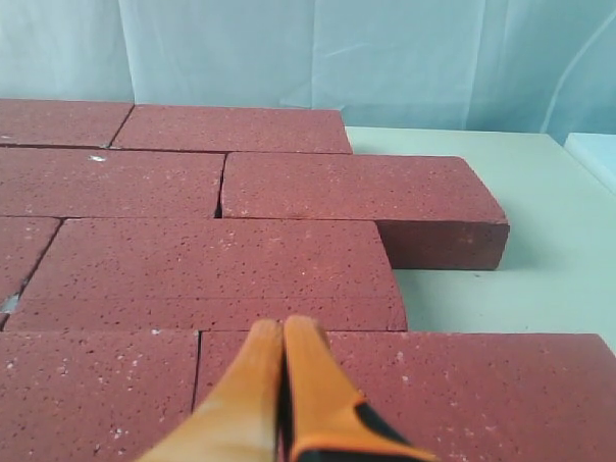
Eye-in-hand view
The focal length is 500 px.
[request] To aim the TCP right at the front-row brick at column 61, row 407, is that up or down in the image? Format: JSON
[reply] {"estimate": "down"}
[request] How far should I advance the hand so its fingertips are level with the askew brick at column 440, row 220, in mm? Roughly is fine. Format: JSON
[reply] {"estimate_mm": 277}
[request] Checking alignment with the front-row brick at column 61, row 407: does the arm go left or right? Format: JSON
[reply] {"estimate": "left"}
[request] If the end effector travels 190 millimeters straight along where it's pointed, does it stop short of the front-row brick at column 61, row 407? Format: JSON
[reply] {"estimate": false}
